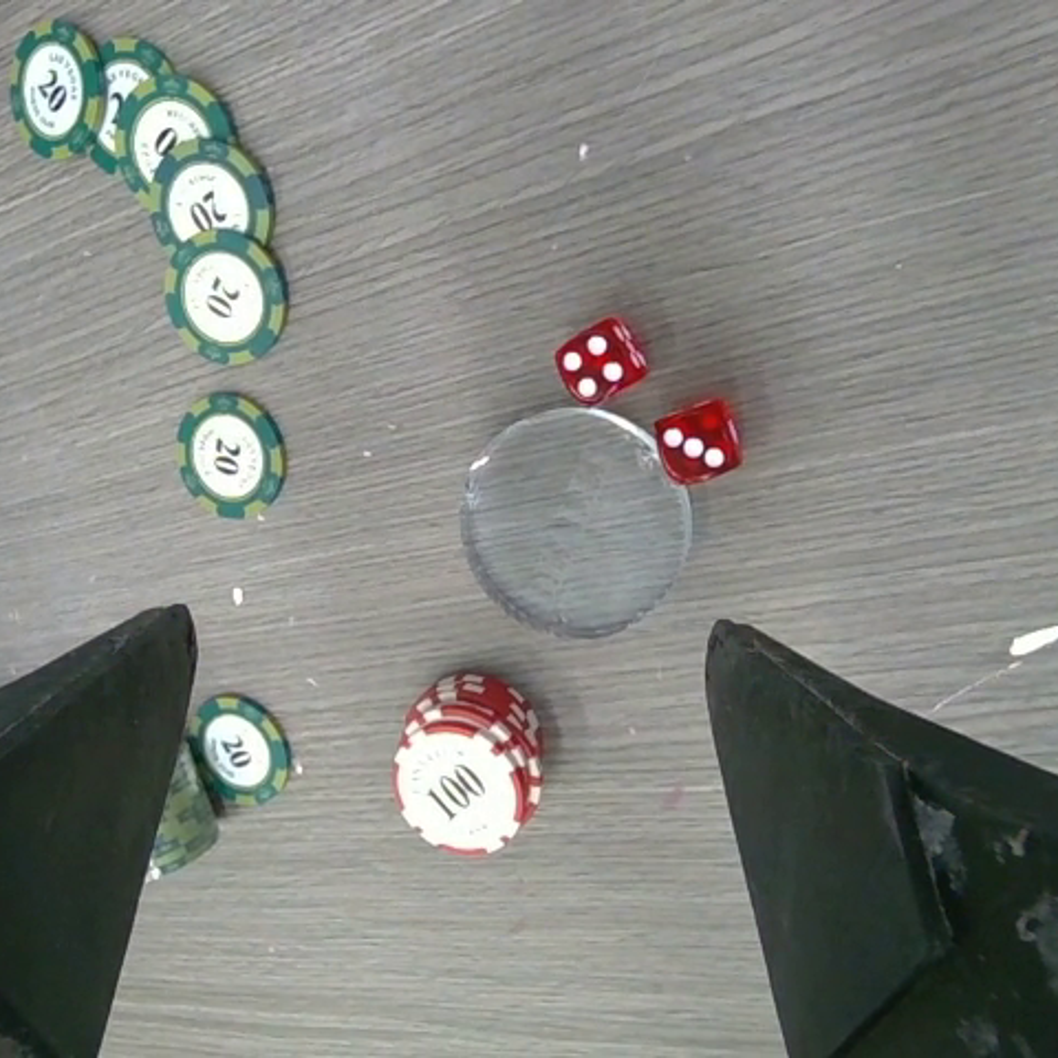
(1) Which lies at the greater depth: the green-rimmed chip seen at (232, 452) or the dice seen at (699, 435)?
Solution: the green-rimmed chip
